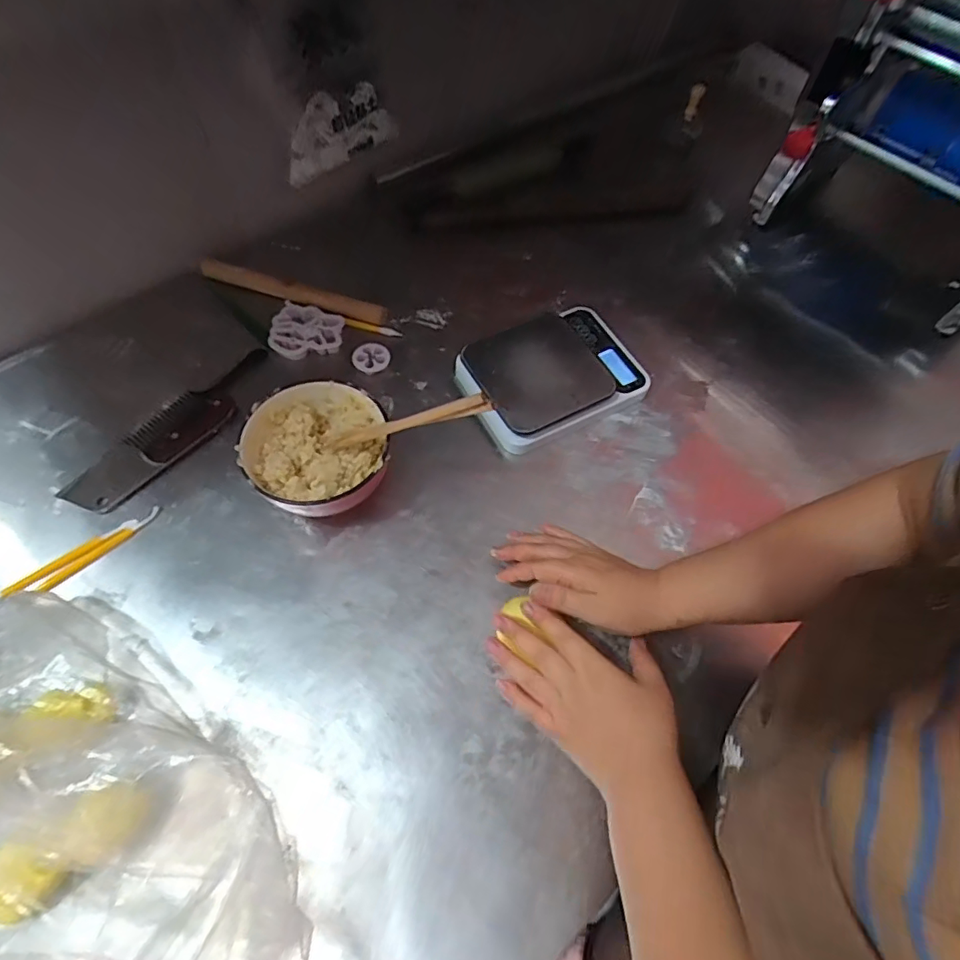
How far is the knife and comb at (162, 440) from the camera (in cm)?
56.5
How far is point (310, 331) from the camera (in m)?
0.631
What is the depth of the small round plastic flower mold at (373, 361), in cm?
63.0
